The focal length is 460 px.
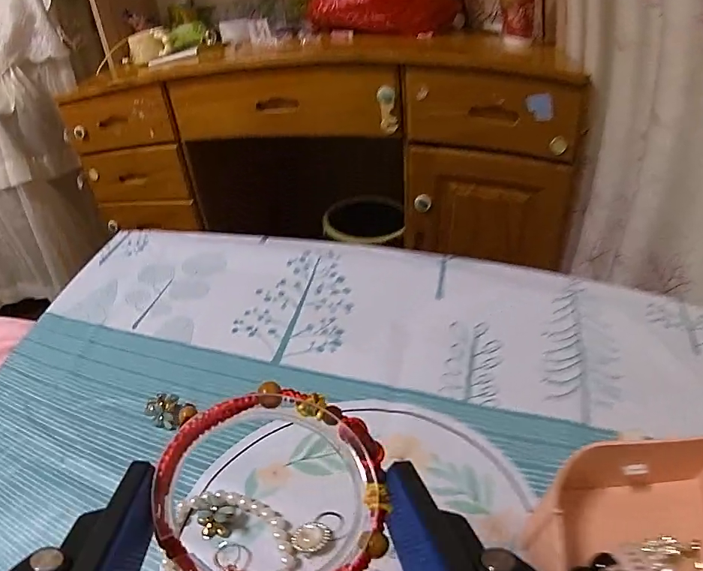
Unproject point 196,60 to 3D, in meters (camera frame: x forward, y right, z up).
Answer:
(0.891, -0.317, 0.512)

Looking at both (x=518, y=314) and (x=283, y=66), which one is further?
(x=283, y=66)

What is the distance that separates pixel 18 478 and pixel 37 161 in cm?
108.6

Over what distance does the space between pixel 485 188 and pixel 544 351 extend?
0.635 meters

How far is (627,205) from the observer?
1.979 ft

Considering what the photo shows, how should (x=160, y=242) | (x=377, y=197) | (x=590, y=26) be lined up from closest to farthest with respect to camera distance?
(x=160, y=242) < (x=590, y=26) < (x=377, y=197)

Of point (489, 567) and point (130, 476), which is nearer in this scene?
point (489, 567)

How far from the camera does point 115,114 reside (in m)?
0.924

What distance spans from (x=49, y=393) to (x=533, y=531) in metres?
0.338

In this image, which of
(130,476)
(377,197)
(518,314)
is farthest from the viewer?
(377,197)

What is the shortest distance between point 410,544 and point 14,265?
155.5 centimetres

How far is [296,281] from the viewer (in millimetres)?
367

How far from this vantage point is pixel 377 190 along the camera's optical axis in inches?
52.12

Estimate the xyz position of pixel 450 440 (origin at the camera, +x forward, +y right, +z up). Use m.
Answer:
(0.250, 0.059, -0.087)

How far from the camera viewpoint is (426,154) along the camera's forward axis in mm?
863

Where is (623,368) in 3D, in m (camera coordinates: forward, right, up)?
(0.283, 0.196, -0.050)

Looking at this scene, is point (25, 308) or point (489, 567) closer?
point (489, 567)

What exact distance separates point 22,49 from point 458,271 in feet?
4.141

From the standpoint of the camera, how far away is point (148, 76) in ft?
2.813

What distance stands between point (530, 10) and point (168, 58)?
81.0 cm

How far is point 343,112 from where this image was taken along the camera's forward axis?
846 millimetres

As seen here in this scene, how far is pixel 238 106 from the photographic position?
87.7cm

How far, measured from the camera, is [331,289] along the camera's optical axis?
35.8 centimetres
